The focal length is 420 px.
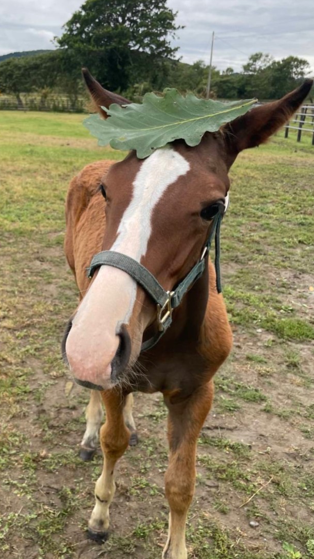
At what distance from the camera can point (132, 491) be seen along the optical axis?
2850 millimetres

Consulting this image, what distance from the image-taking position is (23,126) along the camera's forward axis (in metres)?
27.0

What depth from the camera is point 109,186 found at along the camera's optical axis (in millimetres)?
1752

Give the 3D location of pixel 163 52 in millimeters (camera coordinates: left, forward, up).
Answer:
(-766, 52541, 27911)

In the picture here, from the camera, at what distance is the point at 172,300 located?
1.64 m

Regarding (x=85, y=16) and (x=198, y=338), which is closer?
(x=198, y=338)

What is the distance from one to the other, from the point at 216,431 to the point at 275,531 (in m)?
0.89

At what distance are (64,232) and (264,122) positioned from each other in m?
5.96

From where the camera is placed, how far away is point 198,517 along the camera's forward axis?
2.68 metres

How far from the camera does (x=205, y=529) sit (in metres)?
2.60

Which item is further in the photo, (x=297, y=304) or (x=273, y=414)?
(x=297, y=304)

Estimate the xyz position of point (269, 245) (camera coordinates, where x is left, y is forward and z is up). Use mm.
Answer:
(-1879, 7041, 568)

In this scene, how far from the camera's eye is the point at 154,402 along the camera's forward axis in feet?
12.3

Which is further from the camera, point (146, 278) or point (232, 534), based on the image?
point (232, 534)

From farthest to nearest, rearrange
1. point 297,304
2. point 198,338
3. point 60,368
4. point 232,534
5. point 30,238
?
point 30,238
point 297,304
point 60,368
point 232,534
point 198,338

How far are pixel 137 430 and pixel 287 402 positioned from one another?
1.33 metres

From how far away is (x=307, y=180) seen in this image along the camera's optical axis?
1173cm

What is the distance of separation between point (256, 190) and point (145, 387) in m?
9.13

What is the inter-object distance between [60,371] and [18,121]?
30.9 meters

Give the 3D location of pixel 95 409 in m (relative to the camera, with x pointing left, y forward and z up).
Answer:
(0.48, 3.29, -1.02)

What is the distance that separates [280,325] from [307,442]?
64.9 inches

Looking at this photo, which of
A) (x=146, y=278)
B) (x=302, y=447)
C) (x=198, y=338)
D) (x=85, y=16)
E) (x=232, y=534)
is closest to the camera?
(x=146, y=278)

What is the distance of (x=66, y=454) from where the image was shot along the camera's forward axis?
310 centimetres
